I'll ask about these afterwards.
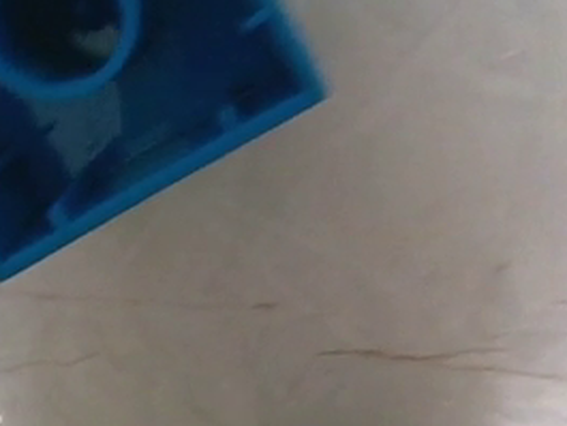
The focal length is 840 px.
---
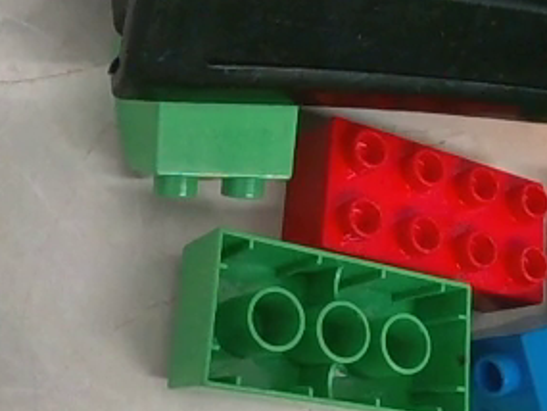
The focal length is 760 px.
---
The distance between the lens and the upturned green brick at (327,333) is 16.6 cm.
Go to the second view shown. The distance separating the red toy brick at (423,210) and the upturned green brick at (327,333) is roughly 3.8 cm.
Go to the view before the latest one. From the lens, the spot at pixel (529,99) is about 9.1 cm away.
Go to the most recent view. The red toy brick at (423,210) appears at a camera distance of 18.1 cm.
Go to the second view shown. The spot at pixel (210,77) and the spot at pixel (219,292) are 4.6 cm apart.
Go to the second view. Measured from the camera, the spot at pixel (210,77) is 14.2 cm away.
